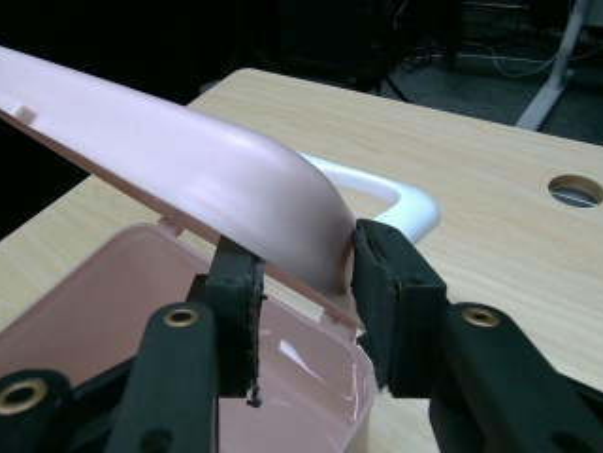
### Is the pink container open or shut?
Open

### Can you tell if the lid @ 159,142 is more than 20 centimeters away from the camera? Write 1 for yes and 0 for no.
0

### Please estimate how far the lid @ 159,142 lies from the spot at pixel 326,116.
53.1 centimeters.

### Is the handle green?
No, it's white.

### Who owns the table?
Can't tell from the photo.

